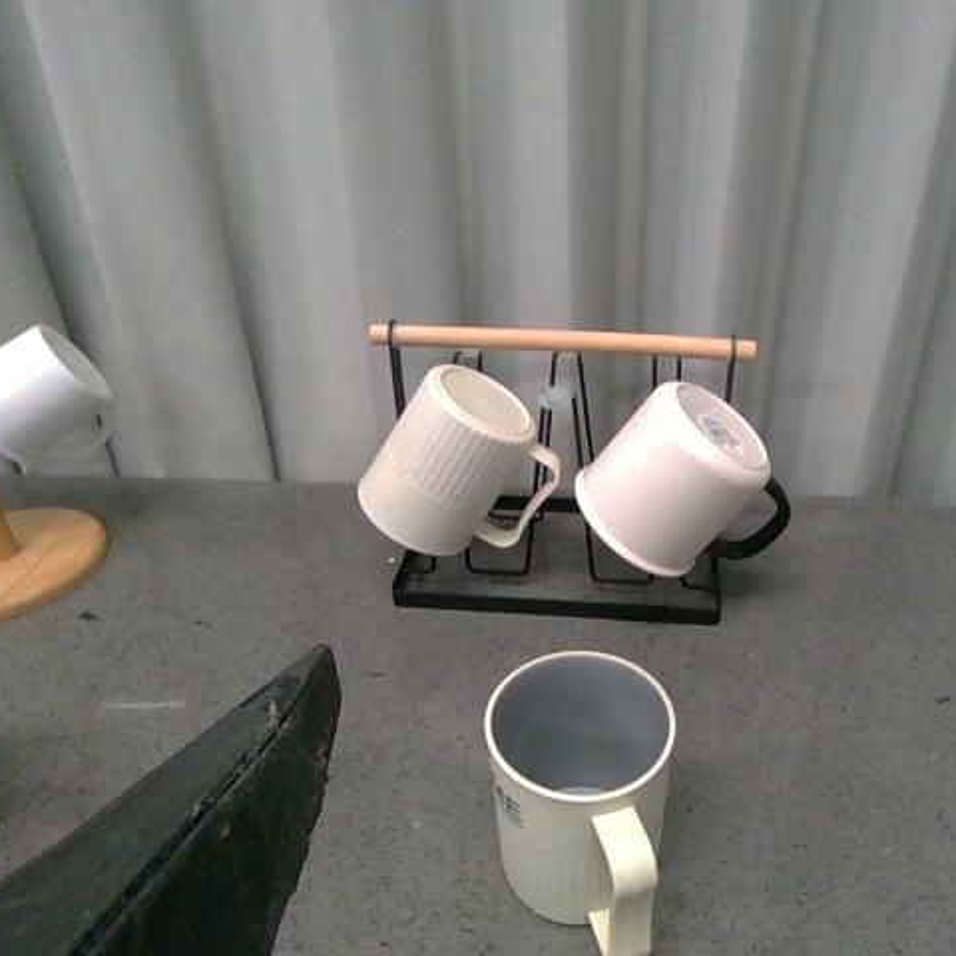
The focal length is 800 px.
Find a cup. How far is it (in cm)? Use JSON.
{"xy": [580, 725], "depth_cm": 39.9}
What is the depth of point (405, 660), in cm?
50.6
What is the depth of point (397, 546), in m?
0.62
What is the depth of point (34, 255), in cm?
60.4
